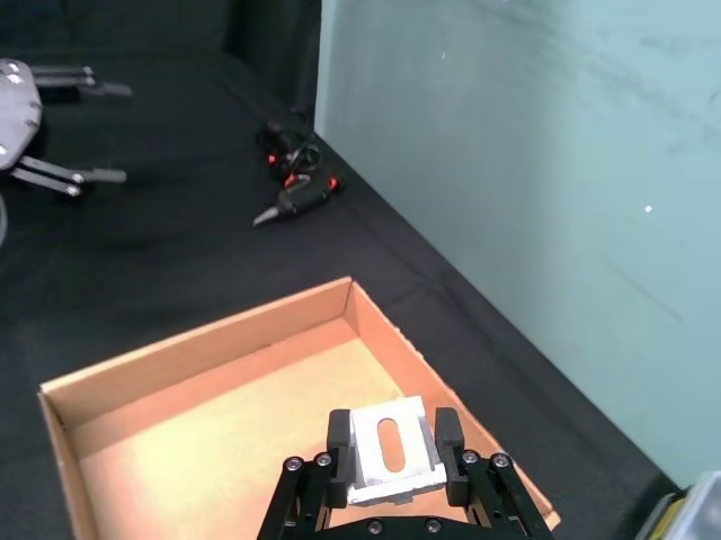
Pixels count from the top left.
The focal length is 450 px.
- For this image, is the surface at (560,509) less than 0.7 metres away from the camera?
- Yes
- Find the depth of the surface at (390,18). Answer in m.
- Seen from the camera, the surface at (390,18) lies at a depth of 0.799 metres.
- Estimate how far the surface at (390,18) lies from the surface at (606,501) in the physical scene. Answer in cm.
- Going straight from the surface at (606,501) to the surface at (390,18) covers 80.2 centimetres.
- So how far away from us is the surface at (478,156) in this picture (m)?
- From the lens, the surface at (478,156) is about 0.714 metres away.
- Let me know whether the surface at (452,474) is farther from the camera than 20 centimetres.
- No
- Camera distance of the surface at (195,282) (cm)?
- The range from the camera to the surface at (195,282) is 35.2 centimetres.
